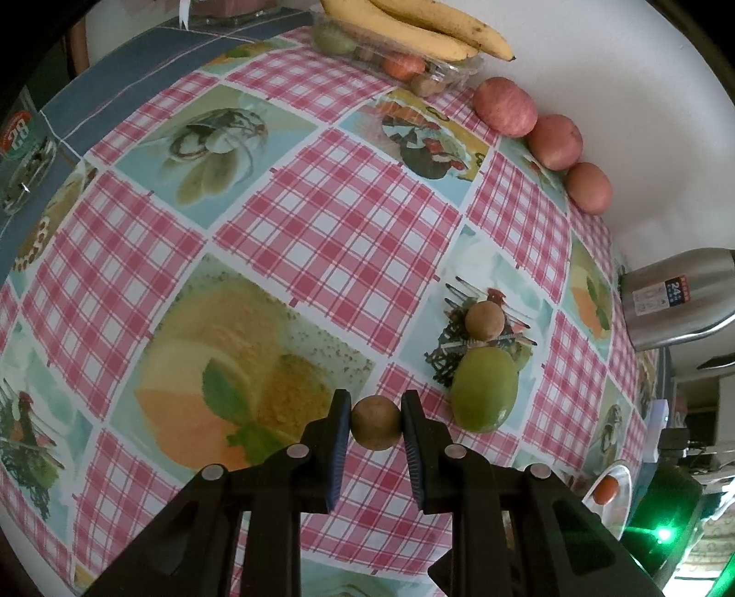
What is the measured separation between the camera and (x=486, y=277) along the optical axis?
0.193 m

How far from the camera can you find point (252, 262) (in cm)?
14.1

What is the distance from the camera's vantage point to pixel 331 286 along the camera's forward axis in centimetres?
15.4

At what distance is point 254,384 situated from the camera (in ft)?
0.432

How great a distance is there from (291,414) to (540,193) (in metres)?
0.315

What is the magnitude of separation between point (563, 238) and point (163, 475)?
0.385m

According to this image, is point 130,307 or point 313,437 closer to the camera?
point 313,437

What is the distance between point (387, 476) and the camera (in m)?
0.144

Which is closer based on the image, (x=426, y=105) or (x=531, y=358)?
(x=531, y=358)

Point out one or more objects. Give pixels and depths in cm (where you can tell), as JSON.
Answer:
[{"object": "checked tablecloth", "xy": [321, 220], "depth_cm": 15.9}, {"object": "small round brown fruit", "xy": [375, 422], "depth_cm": 10.8}, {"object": "green mango", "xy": [484, 391], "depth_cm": 13.8}, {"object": "steel kettle", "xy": [675, 299]}]

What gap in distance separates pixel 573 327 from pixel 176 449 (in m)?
0.323

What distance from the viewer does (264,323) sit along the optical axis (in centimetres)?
13.8

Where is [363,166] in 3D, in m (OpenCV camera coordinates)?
(-0.006, -0.109, 0.175)

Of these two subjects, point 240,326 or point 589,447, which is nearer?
point 240,326

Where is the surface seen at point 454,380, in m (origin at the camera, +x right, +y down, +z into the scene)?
(0.046, 0.032, 0.153)

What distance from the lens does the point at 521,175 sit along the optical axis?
24.0 cm

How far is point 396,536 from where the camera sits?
5.41 inches

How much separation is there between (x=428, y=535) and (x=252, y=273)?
194mm
